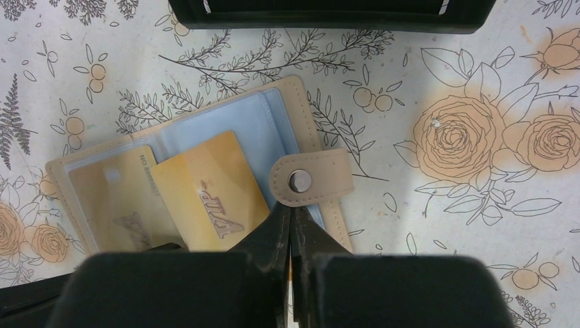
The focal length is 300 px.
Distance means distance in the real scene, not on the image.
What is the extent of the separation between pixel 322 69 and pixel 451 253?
0.116 meters

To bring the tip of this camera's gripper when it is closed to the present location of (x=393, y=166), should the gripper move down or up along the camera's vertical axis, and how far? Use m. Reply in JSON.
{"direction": "up", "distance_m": 0.019}

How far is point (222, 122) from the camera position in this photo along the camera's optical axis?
0.502ft

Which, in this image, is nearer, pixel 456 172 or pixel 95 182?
pixel 456 172

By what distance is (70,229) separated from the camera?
0.189 m

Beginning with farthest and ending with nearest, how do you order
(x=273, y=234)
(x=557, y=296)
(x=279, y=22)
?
1. (x=557, y=296)
2. (x=279, y=22)
3. (x=273, y=234)

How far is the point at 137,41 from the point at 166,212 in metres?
0.097

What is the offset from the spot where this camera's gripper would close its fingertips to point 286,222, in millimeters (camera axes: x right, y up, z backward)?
(-2, -1, 44)

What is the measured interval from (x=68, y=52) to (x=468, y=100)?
0.719 feet

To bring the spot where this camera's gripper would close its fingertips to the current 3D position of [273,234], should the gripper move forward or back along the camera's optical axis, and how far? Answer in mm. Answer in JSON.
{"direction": "back", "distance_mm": 56}

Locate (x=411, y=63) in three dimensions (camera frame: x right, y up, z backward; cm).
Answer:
(5.6, 4.9, -13.9)

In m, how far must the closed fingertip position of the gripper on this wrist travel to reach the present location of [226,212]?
0.036

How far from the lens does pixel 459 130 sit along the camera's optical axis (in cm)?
13.9

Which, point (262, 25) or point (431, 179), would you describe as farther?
point (431, 179)

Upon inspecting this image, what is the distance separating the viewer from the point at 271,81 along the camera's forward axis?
0.152m

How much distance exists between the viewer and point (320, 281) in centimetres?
3.2

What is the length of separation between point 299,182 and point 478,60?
0.324 ft

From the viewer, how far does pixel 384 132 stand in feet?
0.477

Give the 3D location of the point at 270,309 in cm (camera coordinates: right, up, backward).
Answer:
(-0.4, -2.5, -5.2)

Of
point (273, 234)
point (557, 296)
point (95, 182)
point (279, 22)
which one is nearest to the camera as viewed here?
point (273, 234)

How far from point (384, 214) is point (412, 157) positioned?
0.032 m

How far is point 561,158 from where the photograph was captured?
13.3 centimetres

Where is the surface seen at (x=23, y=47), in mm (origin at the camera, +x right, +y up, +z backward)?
(-161, 72, -176)

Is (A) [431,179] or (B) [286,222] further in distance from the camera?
(A) [431,179]

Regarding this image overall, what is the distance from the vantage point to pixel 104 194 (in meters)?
0.170

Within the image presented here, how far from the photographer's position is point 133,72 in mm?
165

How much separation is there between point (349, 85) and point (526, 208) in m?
0.103
